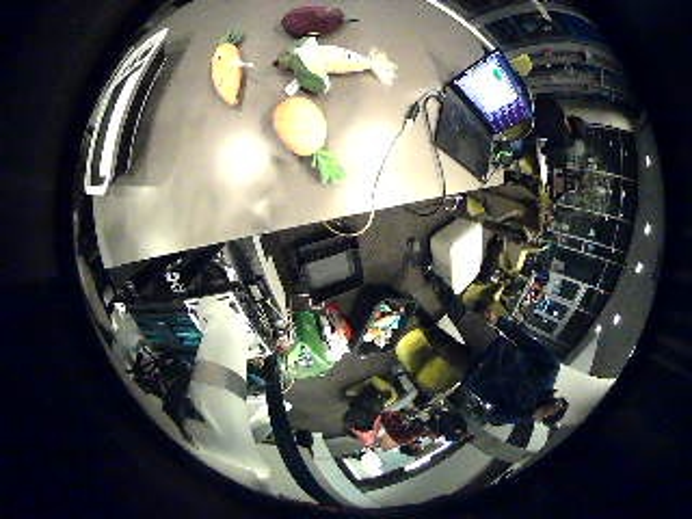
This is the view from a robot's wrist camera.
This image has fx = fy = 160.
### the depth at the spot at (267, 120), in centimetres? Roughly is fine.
Approximately 26 centimetres

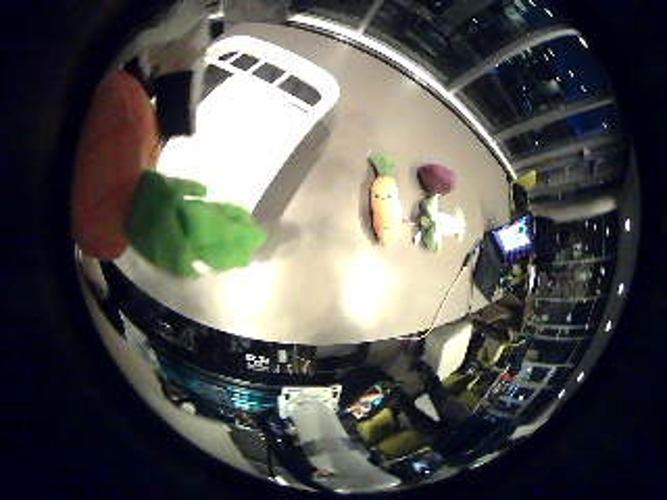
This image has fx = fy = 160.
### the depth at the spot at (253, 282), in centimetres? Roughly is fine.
Approximately 25 centimetres

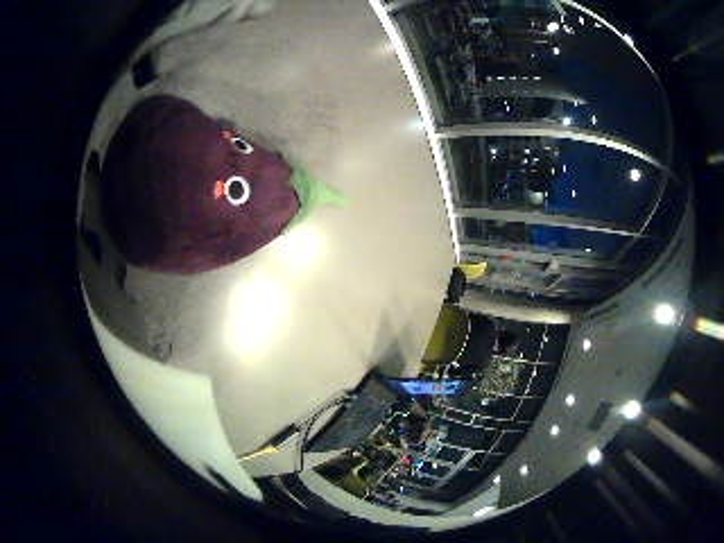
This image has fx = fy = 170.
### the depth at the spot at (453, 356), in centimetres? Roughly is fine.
Approximately 80 centimetres

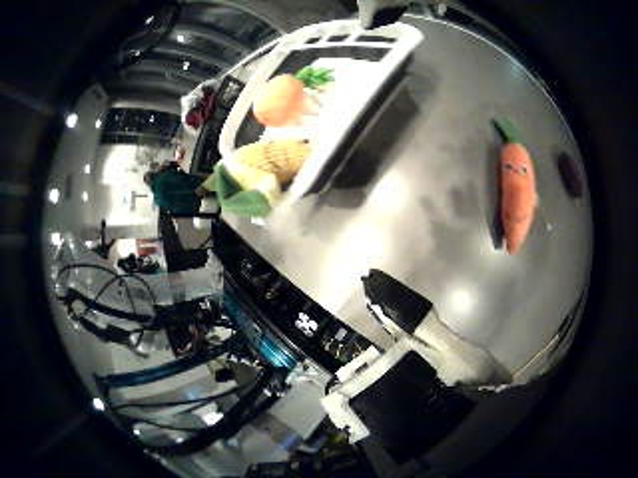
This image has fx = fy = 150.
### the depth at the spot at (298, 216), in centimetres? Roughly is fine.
Approximately 33 centimetres

